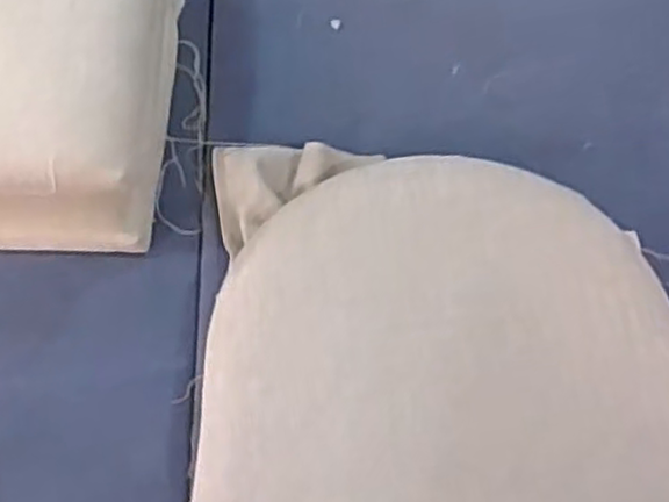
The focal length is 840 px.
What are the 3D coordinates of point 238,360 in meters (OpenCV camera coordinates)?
(-0.088, 0.098, 0.779)

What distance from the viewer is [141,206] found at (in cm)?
90.3

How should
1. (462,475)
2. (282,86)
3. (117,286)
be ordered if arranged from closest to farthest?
(462,475) → (117,286) → (282,86)

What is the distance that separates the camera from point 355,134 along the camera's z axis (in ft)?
3.27

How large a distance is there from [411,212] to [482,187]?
3.12 inches

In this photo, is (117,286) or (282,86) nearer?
(117,286)

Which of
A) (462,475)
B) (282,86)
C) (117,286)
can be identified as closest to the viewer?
(462,475)

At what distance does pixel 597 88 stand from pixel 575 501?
0.47m

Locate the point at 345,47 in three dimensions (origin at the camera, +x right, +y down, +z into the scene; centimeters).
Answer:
(1.3, -25.5, 103.1)

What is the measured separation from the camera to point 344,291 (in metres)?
0.80

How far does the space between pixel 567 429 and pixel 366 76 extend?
1.587 ft

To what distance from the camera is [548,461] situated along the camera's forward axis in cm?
74.1

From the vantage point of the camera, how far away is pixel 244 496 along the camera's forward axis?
739 millimetres

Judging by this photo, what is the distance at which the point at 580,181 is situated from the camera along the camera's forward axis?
945 millimetres

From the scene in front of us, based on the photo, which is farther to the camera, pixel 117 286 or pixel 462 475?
pixel 117 286

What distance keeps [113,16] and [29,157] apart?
16.0 cm

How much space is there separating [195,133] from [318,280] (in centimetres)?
29.7

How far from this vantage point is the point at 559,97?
0.97m

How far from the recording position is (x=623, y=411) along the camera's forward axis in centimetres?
75.3

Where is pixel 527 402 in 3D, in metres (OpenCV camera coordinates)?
(0.170, 0.131, 0.761)

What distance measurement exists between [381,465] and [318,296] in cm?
16.0

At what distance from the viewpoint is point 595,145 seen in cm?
95.3
